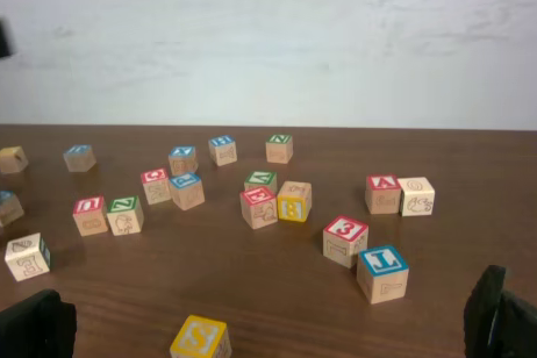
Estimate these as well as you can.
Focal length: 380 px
> Does the right half of the photo contain less or more of the green-faced cube near (127,212) than the left half?
less
> Putting the red-and-white cube near (345,233) into the spot the green-faced cube near (127,212) currently occupies means moving it which way in the image, right or left?
left
